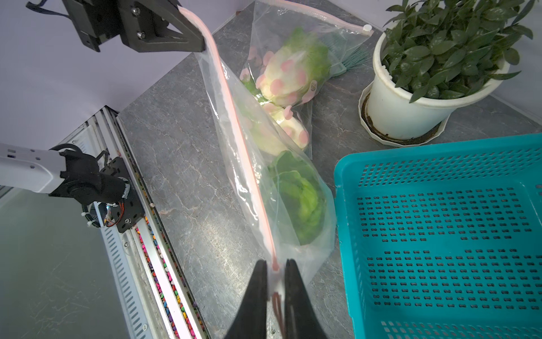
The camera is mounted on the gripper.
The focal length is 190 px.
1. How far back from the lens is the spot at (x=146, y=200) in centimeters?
Approx. 48.3 cm
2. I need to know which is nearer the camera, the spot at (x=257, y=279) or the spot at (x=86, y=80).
The spot at (x=257, y=279)
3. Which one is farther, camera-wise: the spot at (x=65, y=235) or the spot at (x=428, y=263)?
The spot at (x=65, y=235)
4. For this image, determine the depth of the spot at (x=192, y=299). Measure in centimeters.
Approx. 39.4 cm
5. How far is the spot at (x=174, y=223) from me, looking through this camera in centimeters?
Approx. 44.5 cm
